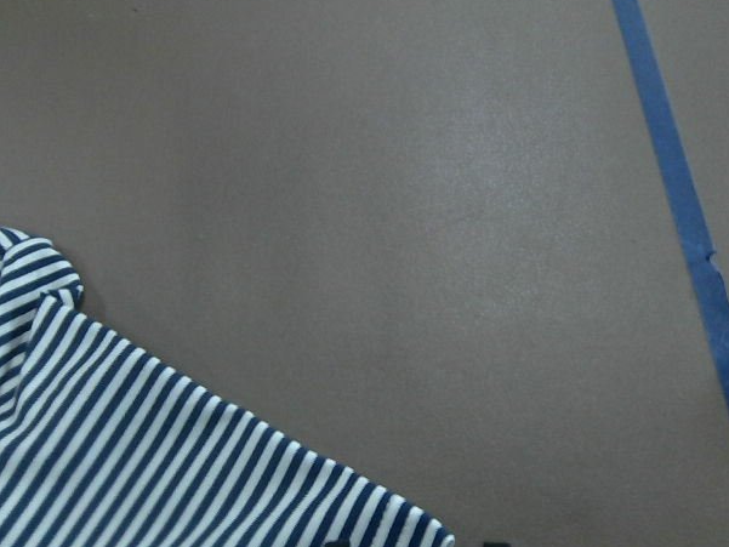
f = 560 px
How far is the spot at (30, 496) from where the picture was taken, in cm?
Roughly 17.7 centimeters
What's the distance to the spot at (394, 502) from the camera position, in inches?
Roughly 6.4 inches
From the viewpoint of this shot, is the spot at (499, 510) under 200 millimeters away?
Yes
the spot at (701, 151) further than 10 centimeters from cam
Yes
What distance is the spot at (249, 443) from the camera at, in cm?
Roughly 17.9 centimeters
